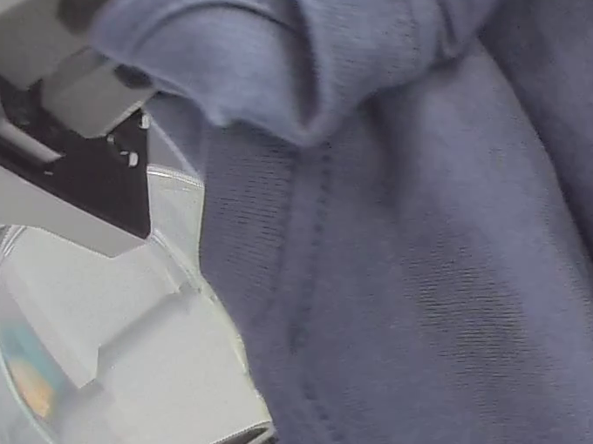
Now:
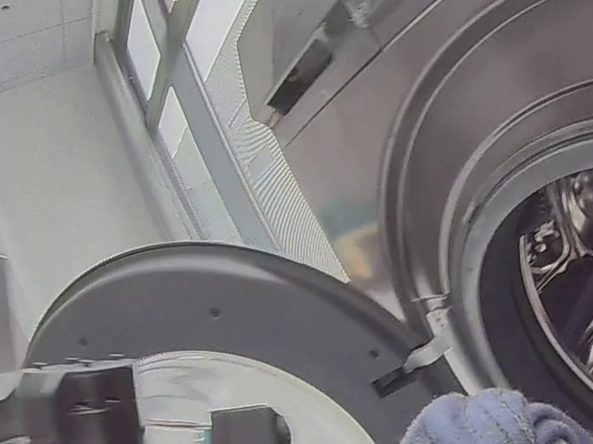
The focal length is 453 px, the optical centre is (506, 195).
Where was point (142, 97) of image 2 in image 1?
hidden
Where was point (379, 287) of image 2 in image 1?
hidden
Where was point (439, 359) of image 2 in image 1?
hidden
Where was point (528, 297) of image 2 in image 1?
hidden
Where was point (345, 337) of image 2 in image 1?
hidden
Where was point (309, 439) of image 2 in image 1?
hidden
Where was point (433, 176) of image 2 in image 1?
out of view
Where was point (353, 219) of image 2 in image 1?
hidden
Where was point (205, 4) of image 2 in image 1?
out of view
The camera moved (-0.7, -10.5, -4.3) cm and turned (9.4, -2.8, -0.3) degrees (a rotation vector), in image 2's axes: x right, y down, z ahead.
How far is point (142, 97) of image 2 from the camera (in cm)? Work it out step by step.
Same point in image 1: hidden, so can't triangulate
Depth by eye ≈ 307.1 cm
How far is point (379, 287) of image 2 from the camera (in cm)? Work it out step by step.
Same point in image 1: hidden, so can't triangulate
Depth by eye ≈ 39.0 cm
